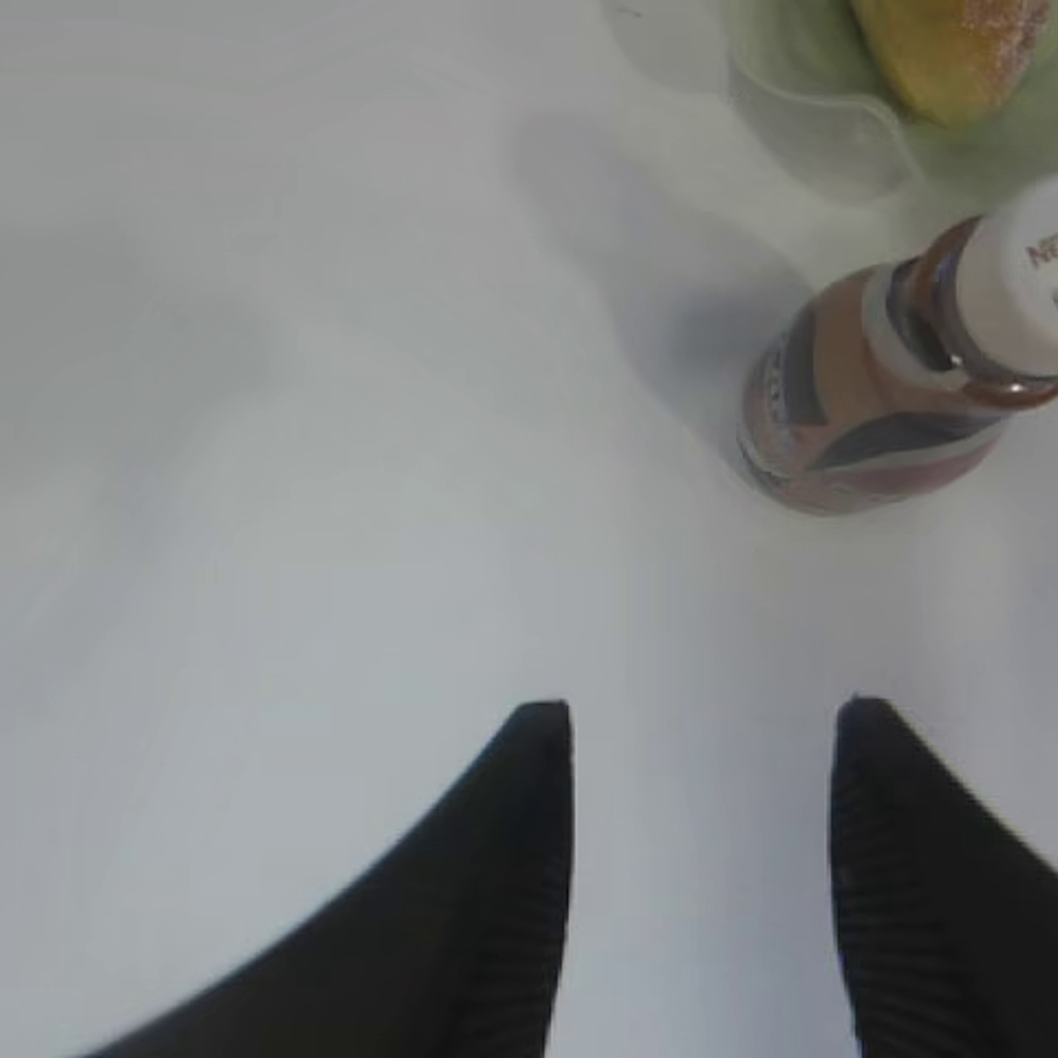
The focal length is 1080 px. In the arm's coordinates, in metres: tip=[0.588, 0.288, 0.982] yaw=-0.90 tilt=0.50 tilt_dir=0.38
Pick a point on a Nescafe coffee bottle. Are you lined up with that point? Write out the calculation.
Nescafe coffee bottle: pixel (929, 355)
Spot straight below the gripper: (583, 673)
Gap right in the picture ~ 0.058 m
Gap up in the picture ~ 0.069 m
Picture right, in the arm's axes = (cos(yaw), sin(yaw)) = (cos(-0.90), sin(-0.90)) = (0.622, -0.783)
Picture up, in the arm's axes = (-sin(yaw), cos(yaw)) = (0.783, 0.622)
Move = gap right * picture right + gap up * picture up = 0.058 * (0.622, -0.783) + 0.069 * (0.783, 0.622) = (0.090, -0.002) m
Goal = tip + move = (0.588, 0.288) + (0.090, -0.002) = (0.678, 0.286) m
Length of the move = sqrt(0.090**2 + (-0.002)**2) = 0.090 m
Lined up (within 0.02 m)? 0.090 >= 0.02, so no
